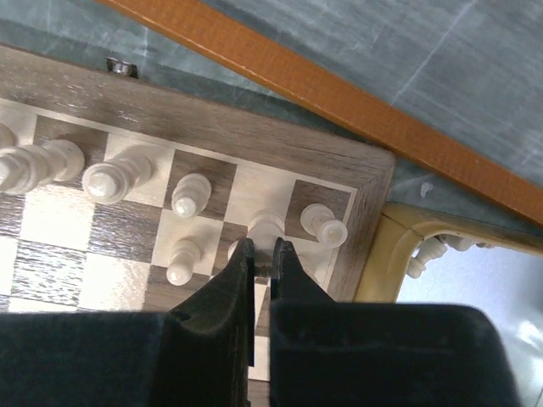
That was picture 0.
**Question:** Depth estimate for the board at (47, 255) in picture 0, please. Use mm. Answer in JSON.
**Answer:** {"value_mm": 181}

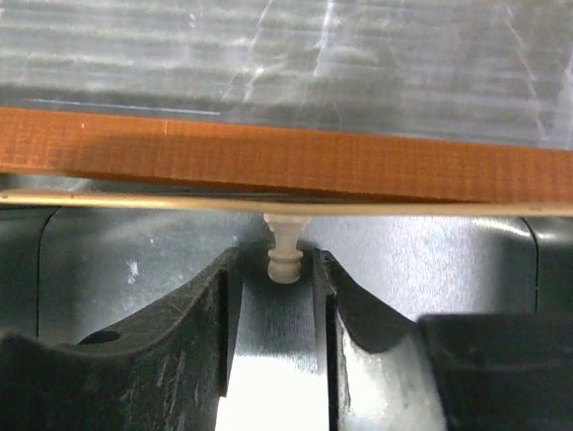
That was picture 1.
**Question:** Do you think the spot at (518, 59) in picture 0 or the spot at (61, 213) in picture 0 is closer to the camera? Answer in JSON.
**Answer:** {"value": "spot at (61, 213) in picture 0"}

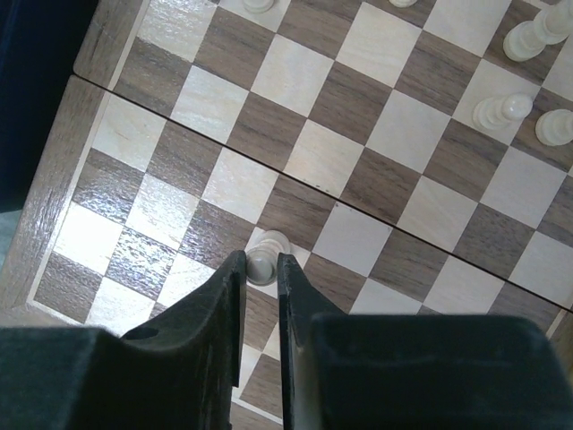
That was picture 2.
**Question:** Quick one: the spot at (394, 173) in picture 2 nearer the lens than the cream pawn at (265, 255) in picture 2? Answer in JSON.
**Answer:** {"value": false}

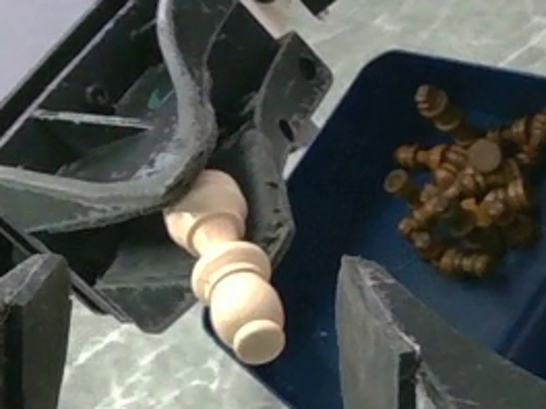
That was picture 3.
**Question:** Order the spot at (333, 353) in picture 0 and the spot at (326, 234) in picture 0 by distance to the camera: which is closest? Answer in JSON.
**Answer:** {"value": "spot at (333, 353) in picture 0"}

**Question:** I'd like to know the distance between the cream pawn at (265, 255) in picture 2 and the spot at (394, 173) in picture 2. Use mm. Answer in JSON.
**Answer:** {"value_mm": 84}

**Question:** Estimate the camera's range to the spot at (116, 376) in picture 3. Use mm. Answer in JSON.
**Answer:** {"value_mm": 616}

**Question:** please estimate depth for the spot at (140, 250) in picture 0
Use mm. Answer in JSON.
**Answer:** {"value_mm": 187}

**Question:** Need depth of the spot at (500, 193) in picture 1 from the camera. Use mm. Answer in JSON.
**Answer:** {"value_mm": 133}

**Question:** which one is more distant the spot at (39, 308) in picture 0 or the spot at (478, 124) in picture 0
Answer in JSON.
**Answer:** {"value": "spot at (478, 124) in picture 0"}

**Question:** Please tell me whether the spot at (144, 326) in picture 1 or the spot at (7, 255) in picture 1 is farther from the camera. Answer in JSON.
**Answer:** {"value": "spot at (7, 255) in picture 1"}

